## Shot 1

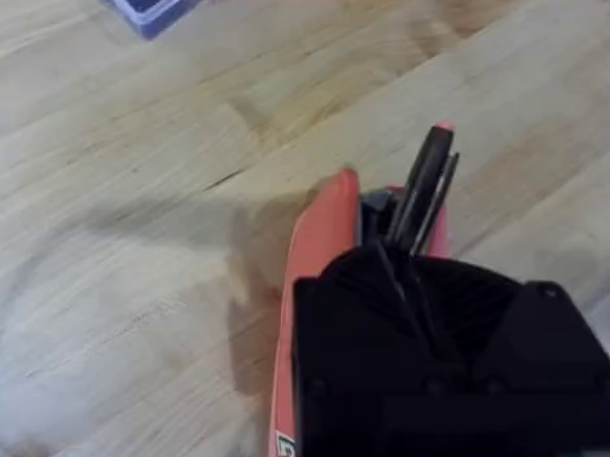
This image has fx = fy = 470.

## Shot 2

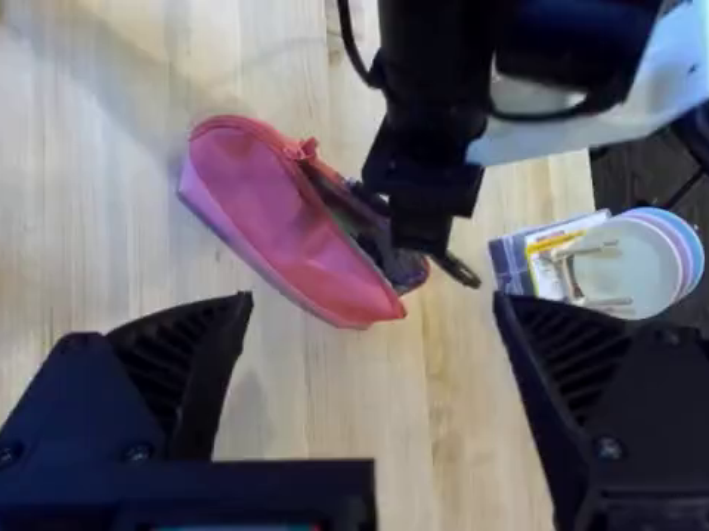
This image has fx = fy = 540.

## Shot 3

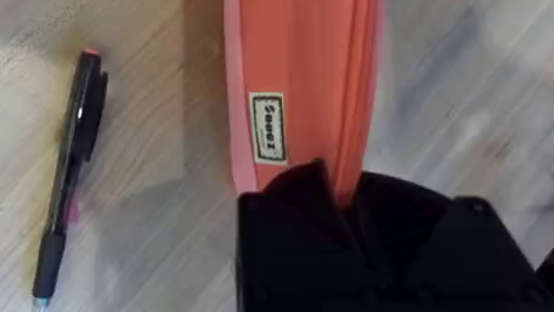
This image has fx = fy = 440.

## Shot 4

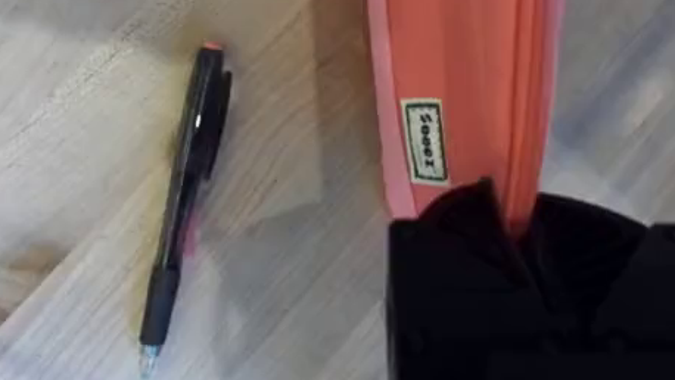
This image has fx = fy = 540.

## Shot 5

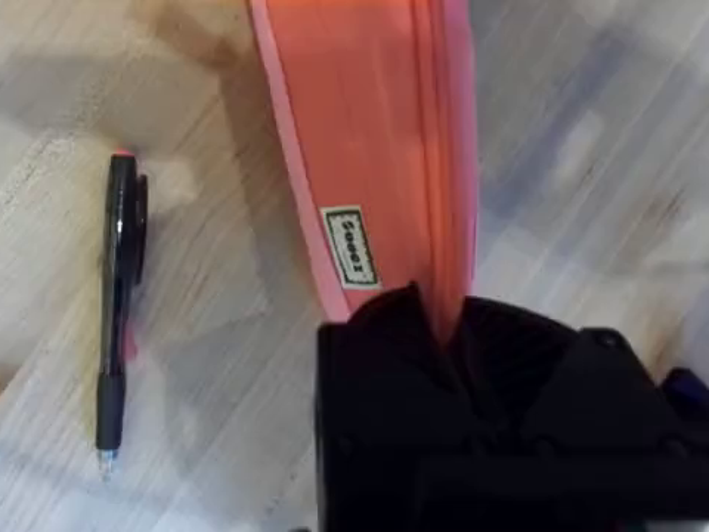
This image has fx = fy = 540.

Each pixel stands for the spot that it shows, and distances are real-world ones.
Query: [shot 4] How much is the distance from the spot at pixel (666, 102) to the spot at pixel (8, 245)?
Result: About 34.4 centimeters
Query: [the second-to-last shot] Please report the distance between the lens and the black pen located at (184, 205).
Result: About 23.2 centimeters
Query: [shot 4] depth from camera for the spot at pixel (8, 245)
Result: About 22.4 centimeters
